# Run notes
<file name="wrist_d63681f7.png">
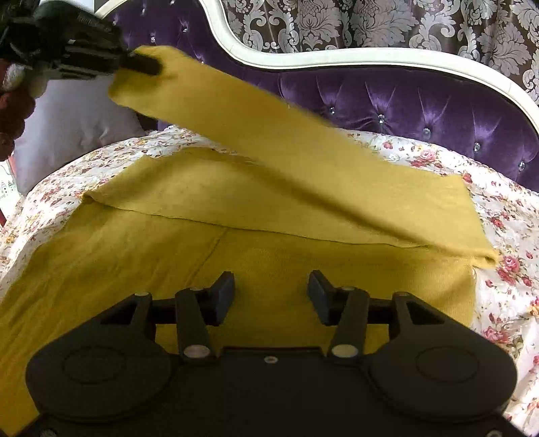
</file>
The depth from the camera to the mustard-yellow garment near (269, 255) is 0.179 m.
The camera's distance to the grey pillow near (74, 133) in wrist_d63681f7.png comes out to 0.420 m.
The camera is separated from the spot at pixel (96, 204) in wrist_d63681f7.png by 0.249 m.
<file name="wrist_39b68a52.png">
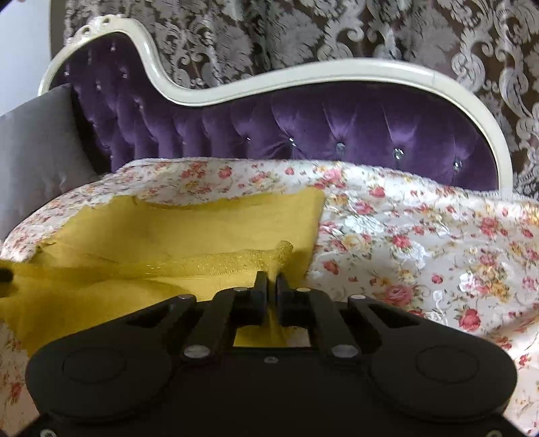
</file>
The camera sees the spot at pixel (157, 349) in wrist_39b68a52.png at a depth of 0.053 m.
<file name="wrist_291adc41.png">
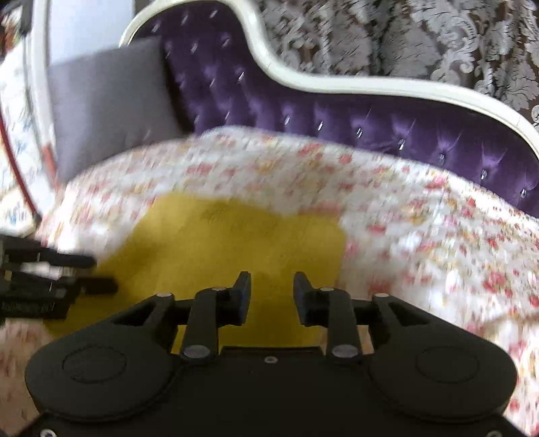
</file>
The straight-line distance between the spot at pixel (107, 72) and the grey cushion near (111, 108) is 0.109 m.
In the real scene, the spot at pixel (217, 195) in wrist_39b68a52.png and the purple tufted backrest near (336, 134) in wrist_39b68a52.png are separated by 0.212 m, point to point.
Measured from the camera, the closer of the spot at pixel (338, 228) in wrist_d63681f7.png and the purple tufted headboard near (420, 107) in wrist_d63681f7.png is the spot at pixel (338, 228) in wrist_d63681f7.png.
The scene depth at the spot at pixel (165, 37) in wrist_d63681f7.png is 0.507 m.
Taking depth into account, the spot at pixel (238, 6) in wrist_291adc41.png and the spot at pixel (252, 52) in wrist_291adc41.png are 0.174 m apart.
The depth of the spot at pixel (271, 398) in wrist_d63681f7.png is 0.042 m.
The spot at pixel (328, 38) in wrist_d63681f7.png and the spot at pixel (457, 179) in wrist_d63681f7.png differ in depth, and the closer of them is the spot at pixel (457, 179) in wrist_d63681f7.png.
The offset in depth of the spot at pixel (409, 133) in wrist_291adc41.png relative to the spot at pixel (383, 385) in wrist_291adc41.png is 0.385 m.
